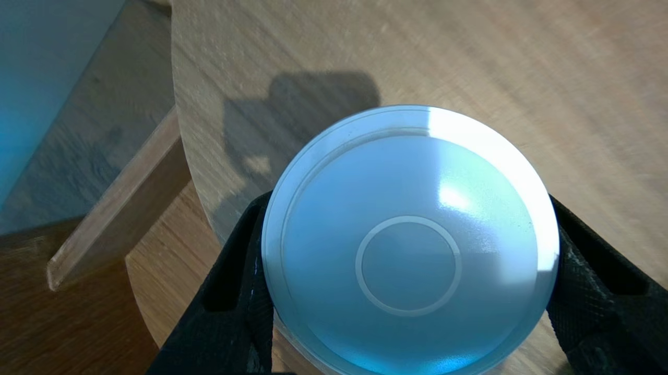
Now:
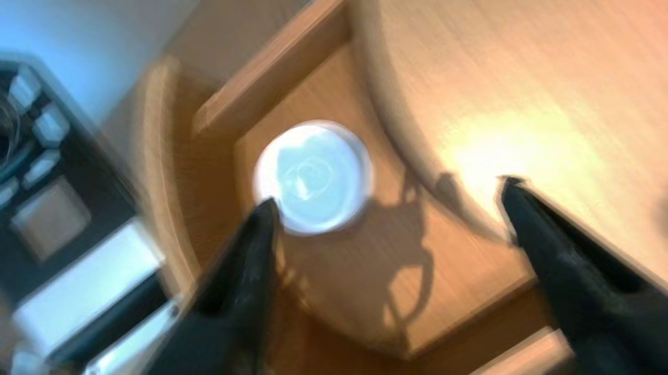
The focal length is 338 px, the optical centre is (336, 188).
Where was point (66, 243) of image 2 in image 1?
out of view
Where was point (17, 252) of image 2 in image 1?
out of view
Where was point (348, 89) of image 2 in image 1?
hidden
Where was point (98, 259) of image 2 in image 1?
out of view
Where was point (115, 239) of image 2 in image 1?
out of view
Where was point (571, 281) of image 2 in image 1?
on the gripper
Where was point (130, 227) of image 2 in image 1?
out of view
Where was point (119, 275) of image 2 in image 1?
out of view
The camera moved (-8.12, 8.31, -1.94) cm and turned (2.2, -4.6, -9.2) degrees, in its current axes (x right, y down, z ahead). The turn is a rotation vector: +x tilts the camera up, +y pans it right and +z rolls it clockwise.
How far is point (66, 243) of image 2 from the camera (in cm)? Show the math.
Same point in image 1: out of view, so can't triangulate
Estimated depth: about 30.2 cm
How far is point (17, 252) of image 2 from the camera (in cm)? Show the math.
Same point in image 1: out of view, so can't triangulate
Estimated depth: about 30.7 cm
